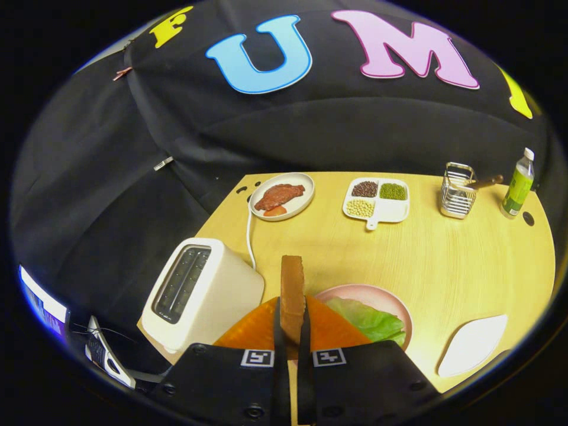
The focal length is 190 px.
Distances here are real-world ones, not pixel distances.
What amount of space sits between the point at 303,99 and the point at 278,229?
1.488ft

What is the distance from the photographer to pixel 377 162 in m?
0.560

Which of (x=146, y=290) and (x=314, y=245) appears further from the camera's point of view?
(x=146, y=290)

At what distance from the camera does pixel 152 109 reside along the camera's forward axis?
0.678 m

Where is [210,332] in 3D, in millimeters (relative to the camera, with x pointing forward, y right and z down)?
(210, -107, 190)

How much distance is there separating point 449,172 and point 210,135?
2.829 feet

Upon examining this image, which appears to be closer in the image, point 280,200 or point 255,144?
point 280,200

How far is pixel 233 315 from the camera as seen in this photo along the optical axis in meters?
0.258

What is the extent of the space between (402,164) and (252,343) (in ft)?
2.118

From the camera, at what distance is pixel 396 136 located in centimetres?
46.3

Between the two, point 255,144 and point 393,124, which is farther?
point 255,144

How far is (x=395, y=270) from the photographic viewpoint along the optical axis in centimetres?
30.3

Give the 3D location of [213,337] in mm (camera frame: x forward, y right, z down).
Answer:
(211, -106, 203)

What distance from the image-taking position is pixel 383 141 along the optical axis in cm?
49.6

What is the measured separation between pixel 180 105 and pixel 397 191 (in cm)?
93.0

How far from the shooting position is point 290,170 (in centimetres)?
74.3

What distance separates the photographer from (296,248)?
43.0 centimetres
